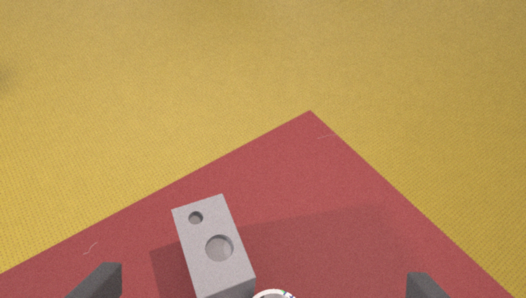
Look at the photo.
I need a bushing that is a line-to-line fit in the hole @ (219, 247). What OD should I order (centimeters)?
2.0
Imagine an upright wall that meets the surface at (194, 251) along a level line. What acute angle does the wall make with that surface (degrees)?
90
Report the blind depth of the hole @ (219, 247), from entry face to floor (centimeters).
0.5
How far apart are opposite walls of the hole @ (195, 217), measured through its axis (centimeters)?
1.1
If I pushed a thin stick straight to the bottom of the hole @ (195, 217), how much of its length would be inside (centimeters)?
0.6
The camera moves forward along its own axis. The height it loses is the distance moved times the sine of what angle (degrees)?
52
